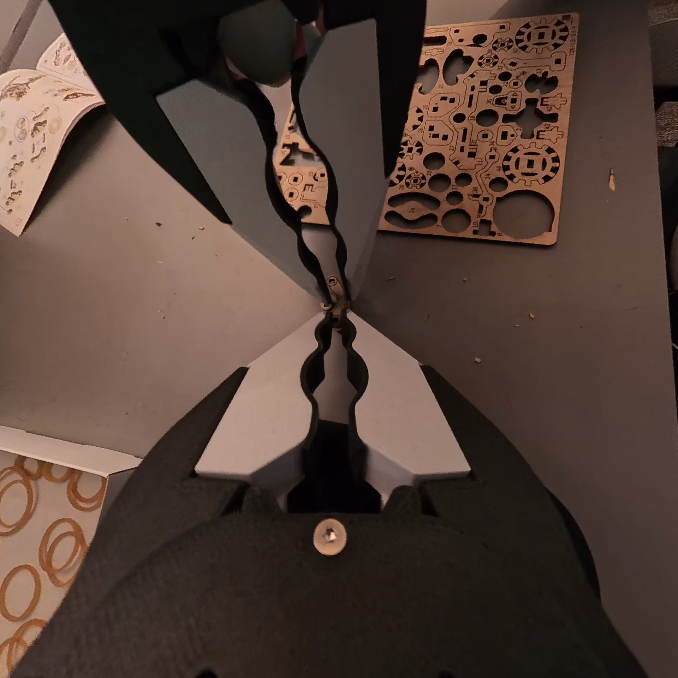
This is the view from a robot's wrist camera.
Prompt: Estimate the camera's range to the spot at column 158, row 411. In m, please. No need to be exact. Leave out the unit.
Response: 0.18

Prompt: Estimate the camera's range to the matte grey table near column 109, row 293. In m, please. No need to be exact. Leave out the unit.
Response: 0.21

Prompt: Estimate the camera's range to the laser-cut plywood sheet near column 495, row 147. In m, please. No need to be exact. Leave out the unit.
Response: 0.17

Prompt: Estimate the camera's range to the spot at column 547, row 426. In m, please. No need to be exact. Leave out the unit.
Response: 0.14

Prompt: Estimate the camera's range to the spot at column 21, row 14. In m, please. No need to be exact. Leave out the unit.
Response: 0.33

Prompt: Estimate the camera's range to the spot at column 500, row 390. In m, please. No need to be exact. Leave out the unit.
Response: 0.15

